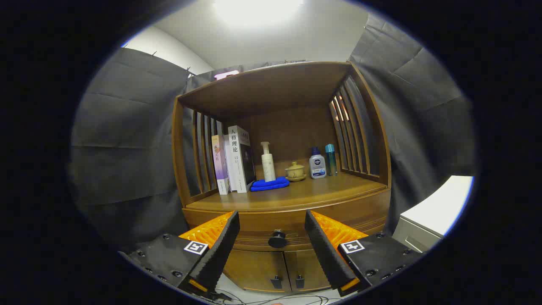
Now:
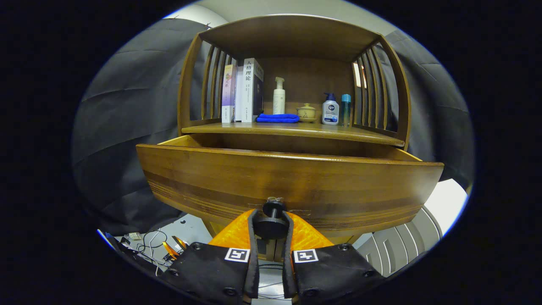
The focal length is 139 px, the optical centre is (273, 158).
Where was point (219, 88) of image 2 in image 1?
[210, 159]
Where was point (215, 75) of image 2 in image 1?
[204, 146]
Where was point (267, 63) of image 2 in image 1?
[251, 122]
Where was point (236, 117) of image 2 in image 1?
[232, 188]
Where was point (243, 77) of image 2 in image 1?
[230, 148]
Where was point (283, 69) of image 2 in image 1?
[266, 127]
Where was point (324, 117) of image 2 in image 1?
[313, 173]
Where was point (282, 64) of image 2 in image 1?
[264, 123]
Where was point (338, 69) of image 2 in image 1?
[317, 114]
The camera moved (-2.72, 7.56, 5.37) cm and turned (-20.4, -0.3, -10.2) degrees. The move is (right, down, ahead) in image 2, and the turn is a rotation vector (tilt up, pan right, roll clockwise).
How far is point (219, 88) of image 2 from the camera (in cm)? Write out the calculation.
In image 1: (210, 159)
Lens distortion: too large to triangulate
Depth ≈ 40.7 cm
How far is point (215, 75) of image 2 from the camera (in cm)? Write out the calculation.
In image 1: (204, 146)
Lens distortion: too large to triangulate
Depth ≈ 37.4 cm
